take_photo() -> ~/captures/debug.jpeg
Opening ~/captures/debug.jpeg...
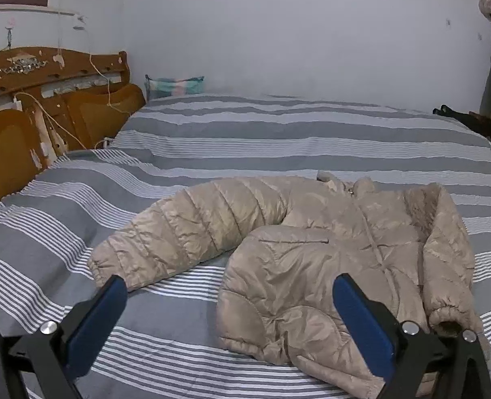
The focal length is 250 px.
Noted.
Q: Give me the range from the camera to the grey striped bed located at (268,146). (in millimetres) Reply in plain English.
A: The camera is separated from the grey striped bed located at (268,146) by 995 mm.
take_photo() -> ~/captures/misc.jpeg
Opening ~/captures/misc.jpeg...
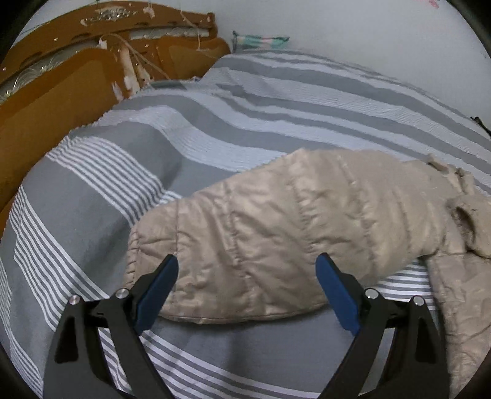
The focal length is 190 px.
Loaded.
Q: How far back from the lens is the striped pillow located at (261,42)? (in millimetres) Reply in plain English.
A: The striped pillow located at (261,42) lies at roughly 956 mm from the camera.
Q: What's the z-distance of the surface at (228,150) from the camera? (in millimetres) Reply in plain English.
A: The surface at (228,150) appears at a camera distance of 371 mm.
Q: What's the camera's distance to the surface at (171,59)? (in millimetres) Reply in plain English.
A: The z-distance from the camera to the surface at (171,59) is 664 mm.
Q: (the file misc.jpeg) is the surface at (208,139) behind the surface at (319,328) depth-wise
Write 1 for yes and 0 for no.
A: 1
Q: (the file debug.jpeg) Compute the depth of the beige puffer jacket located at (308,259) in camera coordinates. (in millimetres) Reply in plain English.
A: The distance from the camera to the beige puffer jacket located at (308,259) is 325 mm.
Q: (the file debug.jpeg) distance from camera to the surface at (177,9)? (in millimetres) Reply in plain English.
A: The depth at the surface at (177,9) is 1260 mm.
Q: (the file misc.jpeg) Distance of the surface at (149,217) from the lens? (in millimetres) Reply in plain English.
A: The surface at (149,217) lies at roughly 167 mm from the camera.
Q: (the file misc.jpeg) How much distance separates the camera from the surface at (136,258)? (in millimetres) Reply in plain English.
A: The camera sees the surface at (136,258) at a depth of 151 mm.
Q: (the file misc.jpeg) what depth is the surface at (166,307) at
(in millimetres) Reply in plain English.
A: The depth at the surface at (166,307) is 127 mm.
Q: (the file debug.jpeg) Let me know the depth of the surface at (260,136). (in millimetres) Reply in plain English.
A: From the lens, the surface at (260,136) is about 1026 mm away.
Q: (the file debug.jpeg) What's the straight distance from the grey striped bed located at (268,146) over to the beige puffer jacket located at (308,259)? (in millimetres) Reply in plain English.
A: The Euclidean distance from the grey striped bed located at (268,146) to the beige puffer jacket located at (308,259) measures 732 mm.
